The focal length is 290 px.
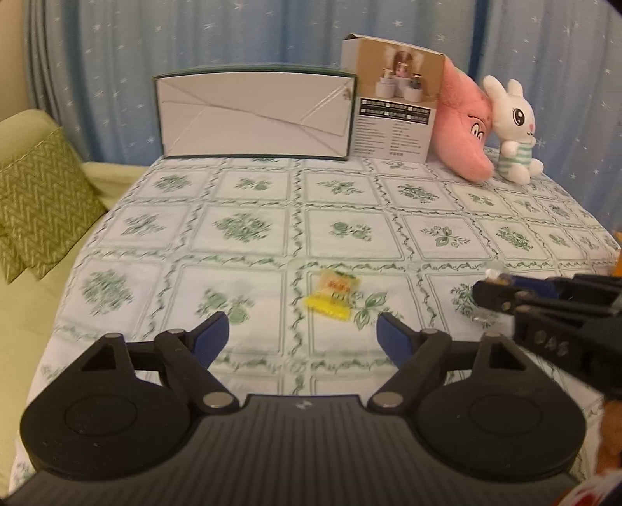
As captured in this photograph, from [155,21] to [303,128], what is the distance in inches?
27.53

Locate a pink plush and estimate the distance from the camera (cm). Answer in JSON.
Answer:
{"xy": [463, 132], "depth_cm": 38.8}

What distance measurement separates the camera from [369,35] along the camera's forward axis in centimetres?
55.7

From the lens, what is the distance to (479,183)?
15.53 inches

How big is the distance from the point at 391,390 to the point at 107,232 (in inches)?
11.66

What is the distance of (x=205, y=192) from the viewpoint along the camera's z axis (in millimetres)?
319

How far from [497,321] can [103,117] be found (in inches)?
48.02

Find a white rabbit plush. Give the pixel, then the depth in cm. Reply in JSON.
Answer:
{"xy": [513, 132], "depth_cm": 37.0}

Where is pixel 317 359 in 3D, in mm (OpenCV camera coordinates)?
(9, 71, 175)

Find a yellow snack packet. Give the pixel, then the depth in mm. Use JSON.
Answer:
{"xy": [332, 295], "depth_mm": 206}

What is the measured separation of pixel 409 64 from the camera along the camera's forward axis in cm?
33.6

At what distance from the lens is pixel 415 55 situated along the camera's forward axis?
327 millimetres

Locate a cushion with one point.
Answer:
(43, 202)

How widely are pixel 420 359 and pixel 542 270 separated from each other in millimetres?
288

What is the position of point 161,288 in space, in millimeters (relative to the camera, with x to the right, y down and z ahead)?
(-111, 33, 207)

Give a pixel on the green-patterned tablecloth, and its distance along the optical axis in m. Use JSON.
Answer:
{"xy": [249, 234], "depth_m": 0.263}

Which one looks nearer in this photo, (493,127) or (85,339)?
(85,339)

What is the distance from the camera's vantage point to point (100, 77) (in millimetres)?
712

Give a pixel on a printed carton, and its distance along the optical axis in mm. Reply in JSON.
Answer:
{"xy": [393, 105], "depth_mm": 377}

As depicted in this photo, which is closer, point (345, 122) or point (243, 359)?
point (243, 359)

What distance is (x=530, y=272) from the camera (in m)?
0.24

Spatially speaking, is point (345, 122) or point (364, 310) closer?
point (364, 310)

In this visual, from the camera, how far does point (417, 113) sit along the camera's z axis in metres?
0.38
